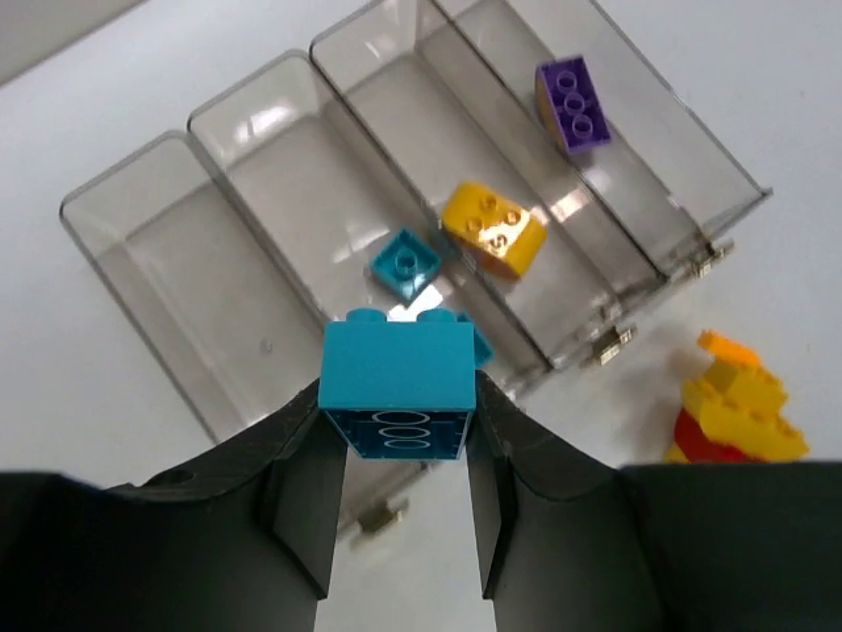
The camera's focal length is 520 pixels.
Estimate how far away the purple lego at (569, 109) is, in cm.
33.9
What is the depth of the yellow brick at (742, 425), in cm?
27.3
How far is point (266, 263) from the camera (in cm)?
32.6
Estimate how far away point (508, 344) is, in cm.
32.5
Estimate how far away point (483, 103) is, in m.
0.348
